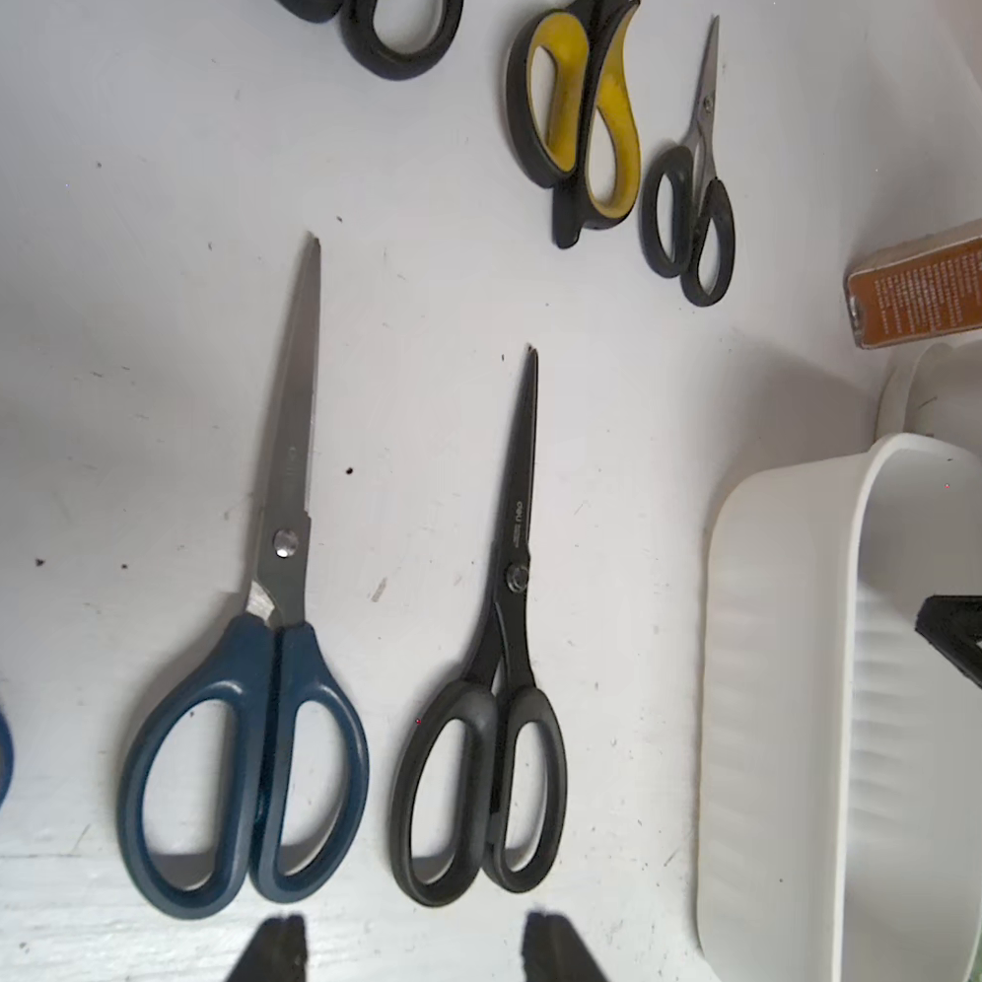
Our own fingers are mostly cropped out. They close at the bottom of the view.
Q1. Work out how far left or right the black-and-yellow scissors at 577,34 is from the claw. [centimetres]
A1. 6 cm right

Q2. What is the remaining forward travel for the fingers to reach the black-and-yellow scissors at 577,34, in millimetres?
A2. roughly 220 mm

